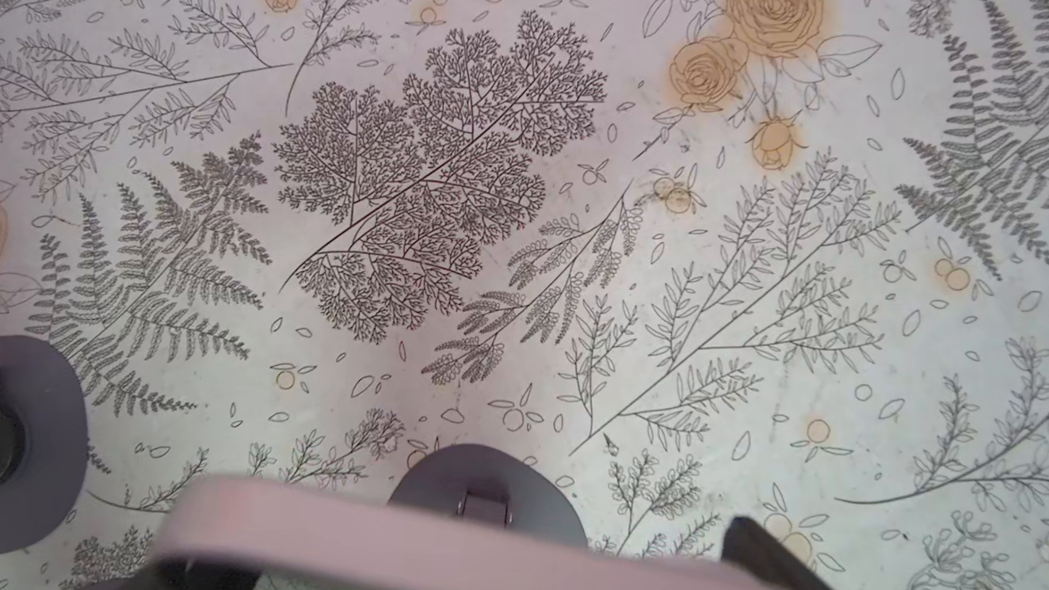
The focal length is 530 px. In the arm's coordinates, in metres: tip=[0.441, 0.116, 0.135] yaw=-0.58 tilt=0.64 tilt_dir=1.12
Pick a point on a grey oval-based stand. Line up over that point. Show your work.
Grey oval-based stand: pixel (9, 504)
Spot straight below the gripper: (494, 434)
Offset right in the image ≈ -0.203 m
Offset up in the image ≈ -0.028 m
Image right, in the arm's axes = (cos(yaw), sin(yaw)) = (cos(-0.58), sin(-0.58)) = (0.836, -0.548)
Image up, in the arm's axes = (-sin(yaw), cos(yaw)) = (0.548, 0.836)
Move = offset right × image right + offset up × image up = -0.203 × (0.836, -0.548) + (-0.028) × (0.548, 0.836) = (-0.185, 0.088) m
Target = tip + move = (0.441, 0.116) + (-0.185, 0.088) = (0.256, 0.204) m
Length of the move = √((-0.185)² + 0.088²) = 0.205 m
Already lined up (within 0.02 m)? 0.205 ≥ 0.02, so no
